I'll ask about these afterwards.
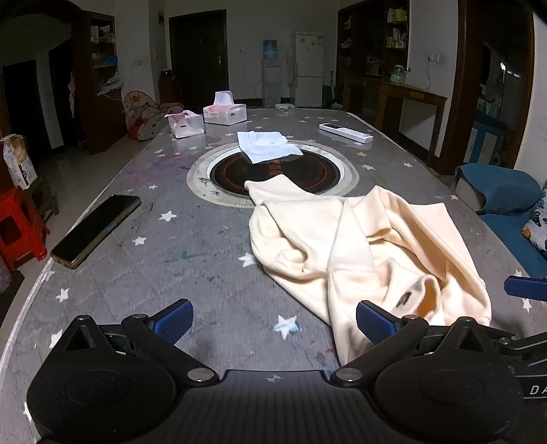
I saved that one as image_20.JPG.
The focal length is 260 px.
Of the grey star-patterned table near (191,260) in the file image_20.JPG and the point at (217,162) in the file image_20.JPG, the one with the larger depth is the point at (217,162) in the file image_20.JPG.
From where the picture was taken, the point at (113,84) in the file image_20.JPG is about 2.7m away.
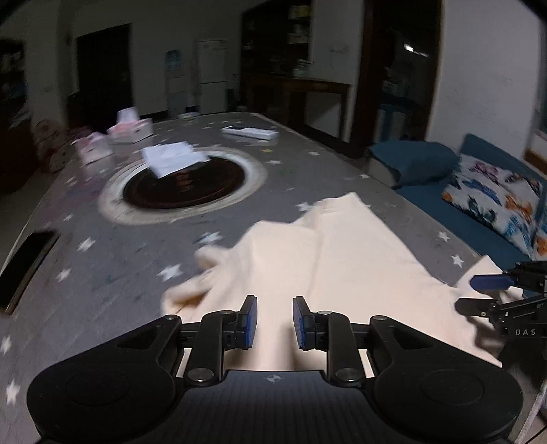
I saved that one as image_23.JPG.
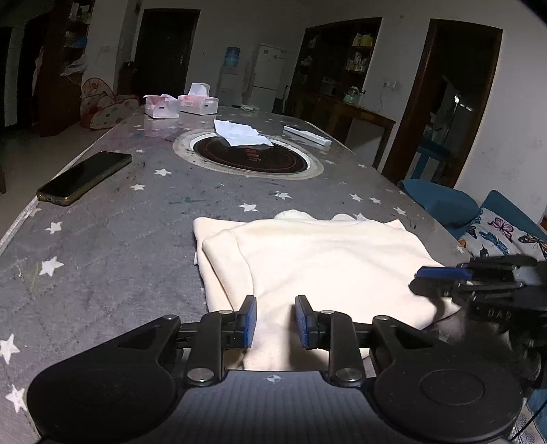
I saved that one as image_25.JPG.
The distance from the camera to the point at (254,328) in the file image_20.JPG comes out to 0.2m.
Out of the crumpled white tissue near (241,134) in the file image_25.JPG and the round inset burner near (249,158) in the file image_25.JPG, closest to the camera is the round inset burner.
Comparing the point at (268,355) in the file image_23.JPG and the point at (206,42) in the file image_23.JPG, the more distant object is the point at (206,42) in the file image_23.JPG.
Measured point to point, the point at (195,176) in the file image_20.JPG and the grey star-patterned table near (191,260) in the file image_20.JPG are 0.2m apart.
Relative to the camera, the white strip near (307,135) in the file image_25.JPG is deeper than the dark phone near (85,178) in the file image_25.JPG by 0.4m.
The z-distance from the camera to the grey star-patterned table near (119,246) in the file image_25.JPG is 0.2m.
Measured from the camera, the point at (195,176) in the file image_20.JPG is 0.4m away.
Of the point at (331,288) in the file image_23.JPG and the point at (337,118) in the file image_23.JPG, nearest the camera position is the point at (331,288) in the file image_23.JPG.
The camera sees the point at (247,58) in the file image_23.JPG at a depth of 3.7m.
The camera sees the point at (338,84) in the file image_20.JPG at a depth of 3.8m.
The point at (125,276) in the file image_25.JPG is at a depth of 0.2m.
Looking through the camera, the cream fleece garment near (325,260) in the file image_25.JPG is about 0.2m away.
